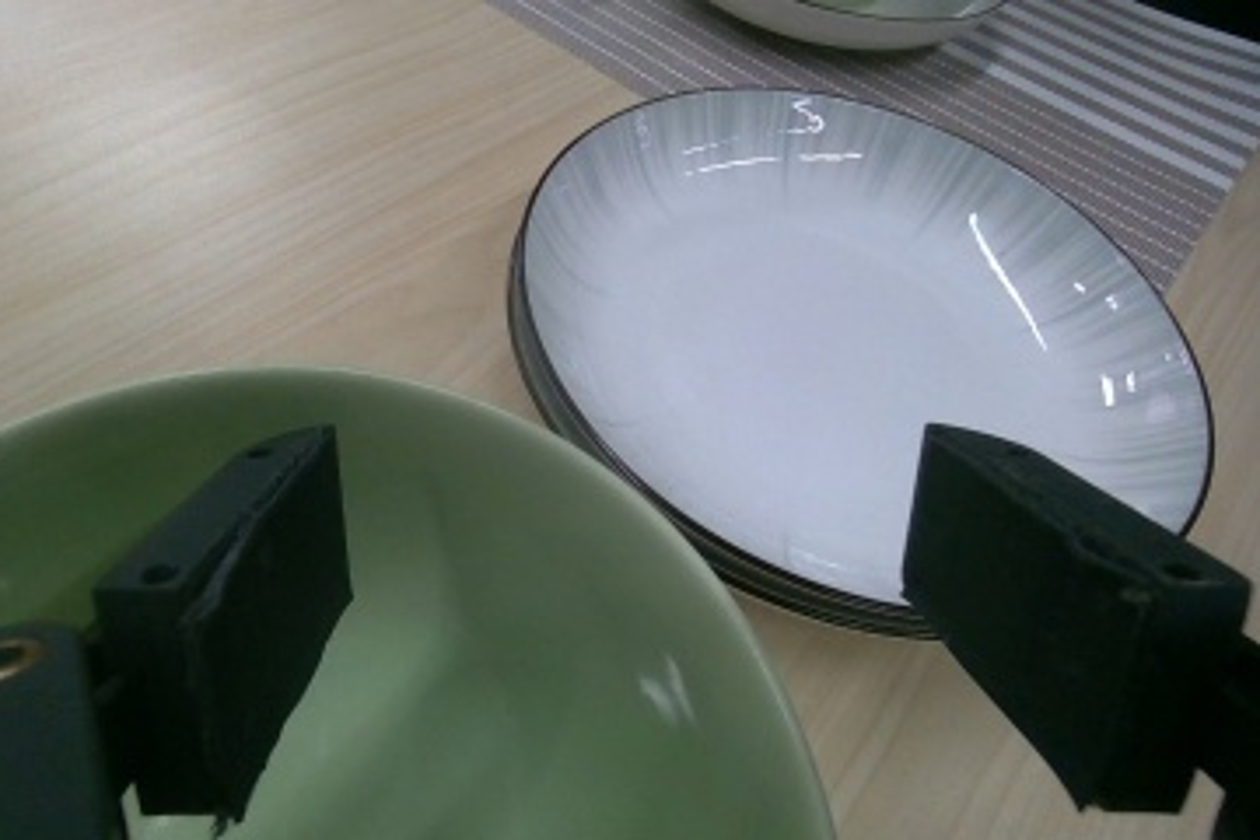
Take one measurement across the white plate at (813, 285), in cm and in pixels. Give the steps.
Actual size ≈ 17.3 cm
Edge pixels: (522, 239), (1209, 468)
Size in pixels = √((1209 − 522)² + (468 − 239)²) = 724 px
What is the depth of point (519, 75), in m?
0.305
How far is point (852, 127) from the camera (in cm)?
24.9
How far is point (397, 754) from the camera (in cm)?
14.2
